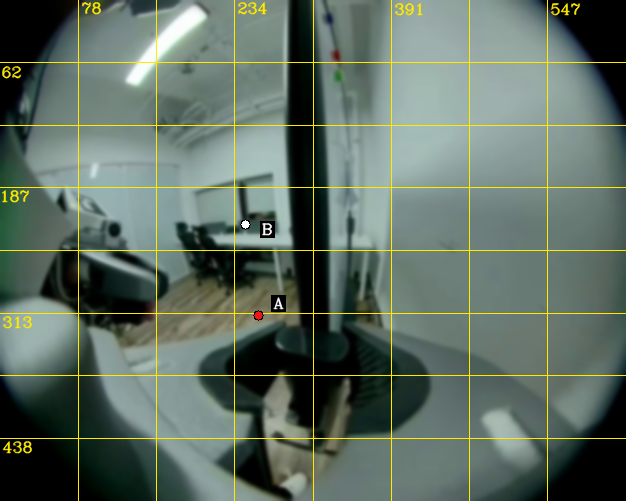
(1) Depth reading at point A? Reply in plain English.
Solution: The depth of point A is 1.94 m.
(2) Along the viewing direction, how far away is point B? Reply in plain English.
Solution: From the lens, point B is about 2.98 m away.
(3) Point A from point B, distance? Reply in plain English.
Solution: distance from point A to point B is roughly 1.94 m
